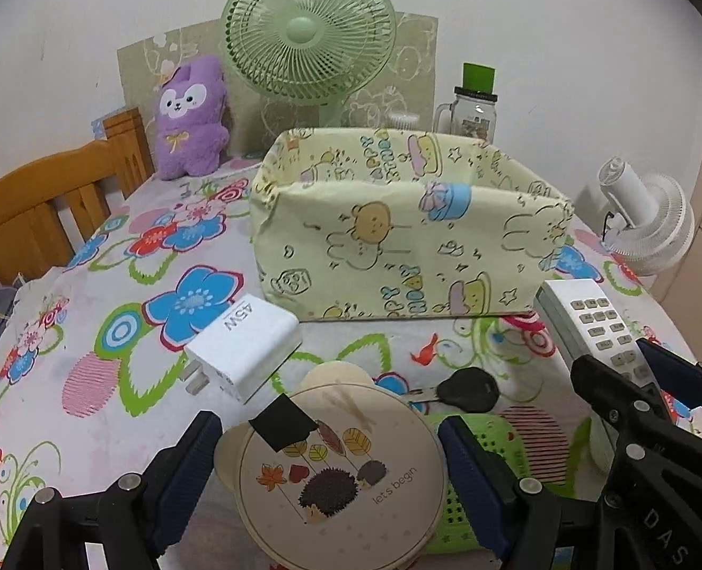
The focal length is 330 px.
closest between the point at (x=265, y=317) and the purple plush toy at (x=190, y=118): the point at (x=265, y=317)
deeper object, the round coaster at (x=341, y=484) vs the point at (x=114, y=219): the point at (x=114, y=219)
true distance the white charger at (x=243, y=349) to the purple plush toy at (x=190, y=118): 45.3 cm
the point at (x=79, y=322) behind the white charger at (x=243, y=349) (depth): 4.8 cm
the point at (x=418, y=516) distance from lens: 8.5 cm
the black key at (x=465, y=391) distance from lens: 17.6 cm
